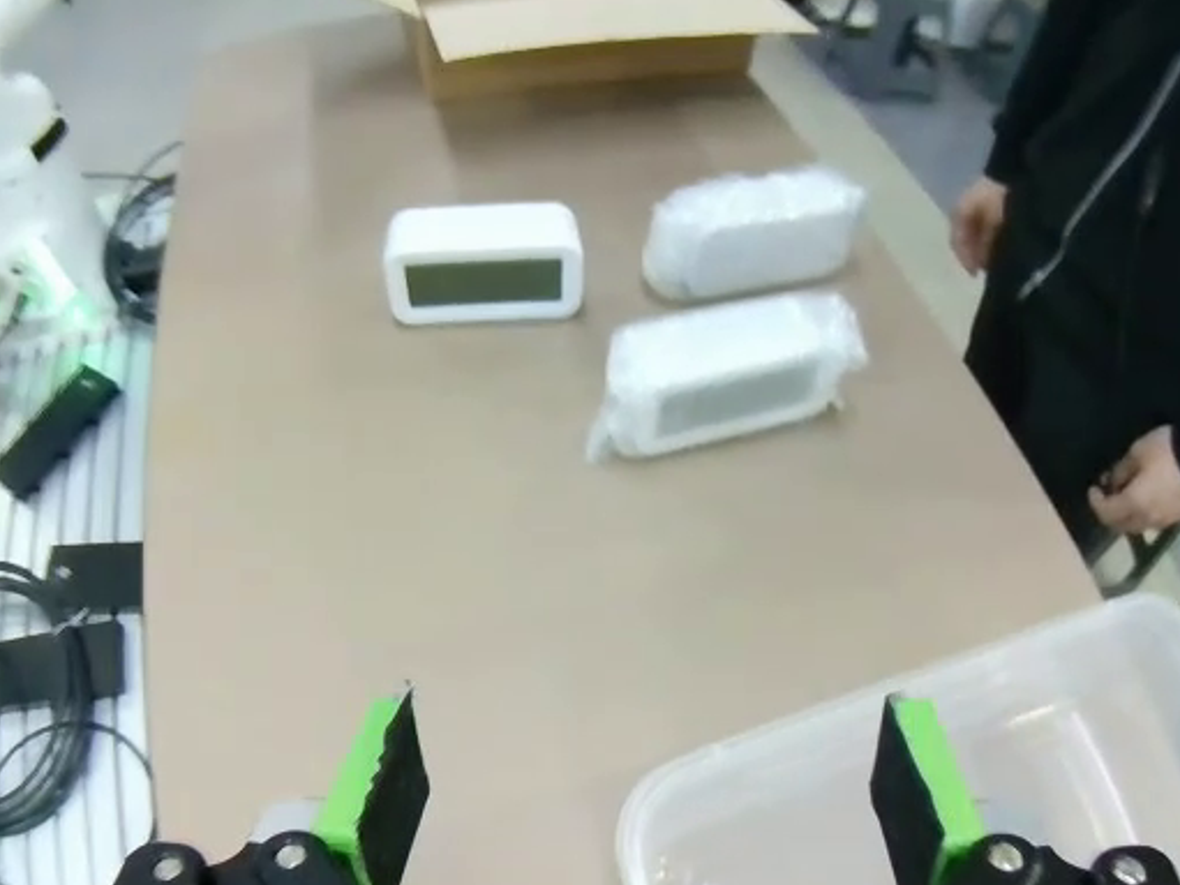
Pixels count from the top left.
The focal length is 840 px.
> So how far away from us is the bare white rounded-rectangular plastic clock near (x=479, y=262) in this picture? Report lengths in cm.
About 54.6 centimetres
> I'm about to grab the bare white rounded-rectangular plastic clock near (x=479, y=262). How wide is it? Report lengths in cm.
About 8.3 centimetres
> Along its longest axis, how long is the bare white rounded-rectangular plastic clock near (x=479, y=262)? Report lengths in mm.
About 131 millimetres
